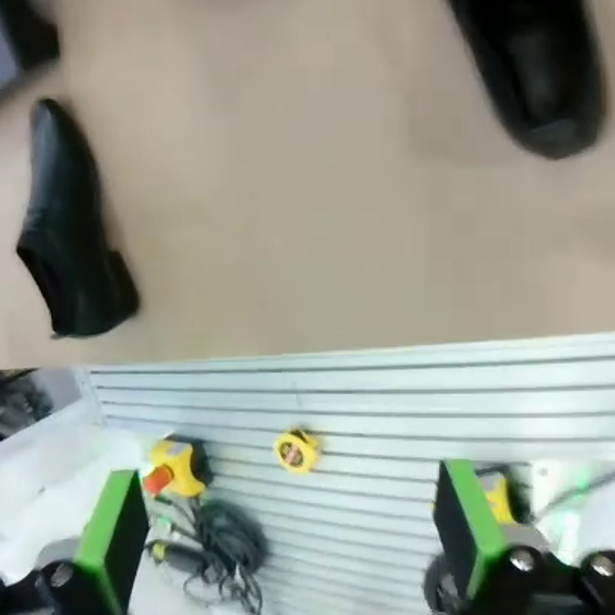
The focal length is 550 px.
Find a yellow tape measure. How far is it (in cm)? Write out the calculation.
Position in the image: (297, 446)
Opposite edges: (282, 434), (314, 466)
Size in pixels = √((314 − 282)² + (466 − 434)²) = 45 px
True size ≈ 6.0 cm
Distance = focal length × true size / size in pixels = 550 × 6.0 / 45 = 73.3 cm
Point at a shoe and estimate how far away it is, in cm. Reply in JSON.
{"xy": [85, 282], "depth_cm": 54.0}
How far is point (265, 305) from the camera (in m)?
0.500
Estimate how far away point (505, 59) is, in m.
0.279
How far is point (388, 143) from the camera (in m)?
0.381
